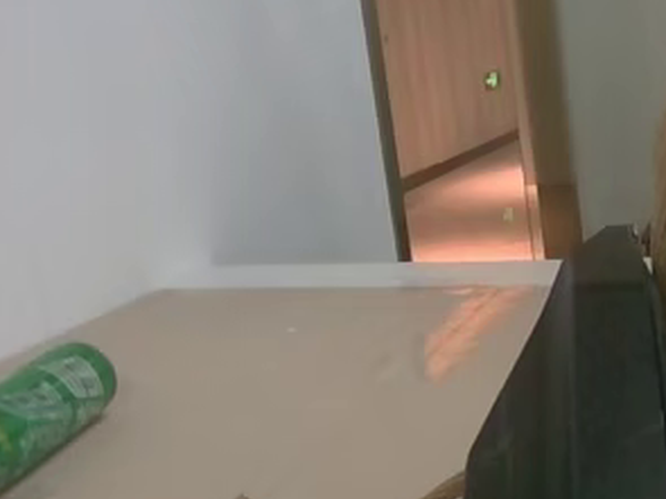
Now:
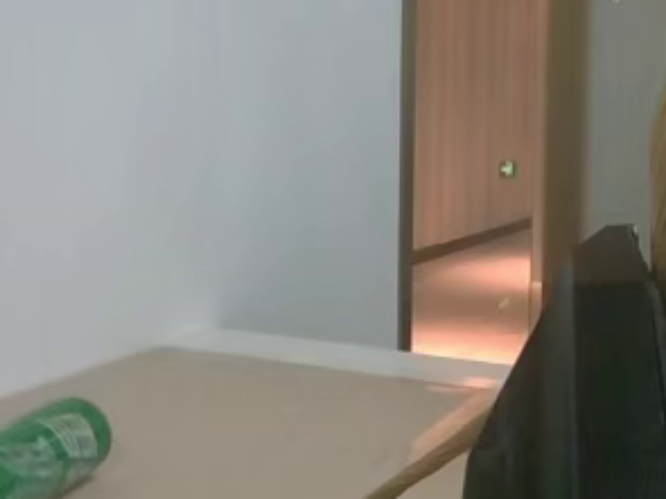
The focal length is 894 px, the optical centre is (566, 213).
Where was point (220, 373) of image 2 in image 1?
[219, 307]
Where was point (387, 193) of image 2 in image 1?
[363, 113]
